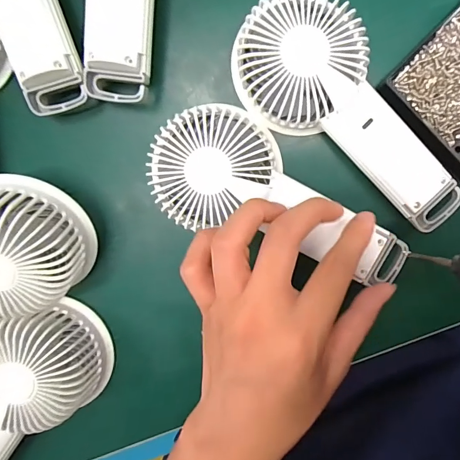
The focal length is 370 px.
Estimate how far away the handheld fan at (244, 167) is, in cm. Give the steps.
Edges: (184, 111), (391, 283)
Actual size ≈ 18.1 cm
Size in the image = √((391 − 184)² + (283 − 111)²) = 269 px
Depth = focal length × actual size ÷ size in the image = 370 × 18.1 ÷ 269 = 24.9 cm
